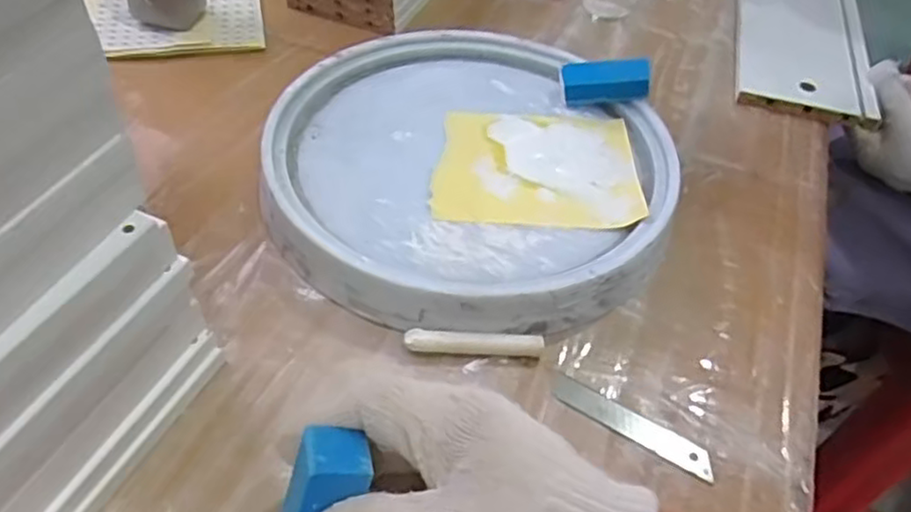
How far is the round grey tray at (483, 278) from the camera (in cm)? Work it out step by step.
Edge pixels: (261, 181), (680, 181)
True span ≈ 30.4 cm
Span in pixels = 680 - 261 = 419 px
Focal length ≈ 700 px
Distance = focal length * true span / span in pixels = 700 * 30.4 / 419 = 50.8 cm
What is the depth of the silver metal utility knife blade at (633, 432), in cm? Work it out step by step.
Edge pixels: (550, 379), (713, 470)
True span ≈ 10.4 cm
Span in pixels = sqrt((713 - 550)^2 + (470 - 379)^2) = 187 px
Distance = focal length * true span / span in pixels = 700 * 10.4 / 187 = 38.9 cm
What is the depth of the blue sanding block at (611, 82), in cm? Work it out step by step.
Edge pixels: (561, 86), (650, 78)
True span ≈ 7.0 cm
Span in pixels = sqrt((650 - 561)^2 + (86 - 78)^2) = 89 px
Distance = focal length * true span / span in pixels = 700 * 7.0 / 89 = 55.1 cm
